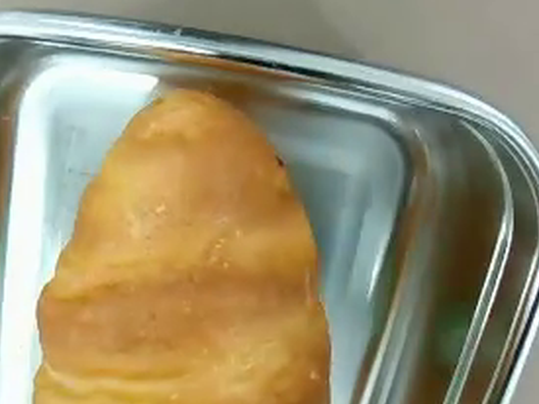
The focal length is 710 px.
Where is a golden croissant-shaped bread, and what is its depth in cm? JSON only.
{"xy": [181, 379], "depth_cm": 9.5}
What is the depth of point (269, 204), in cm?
10.2
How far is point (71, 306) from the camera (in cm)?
9.9
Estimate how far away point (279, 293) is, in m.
0.10
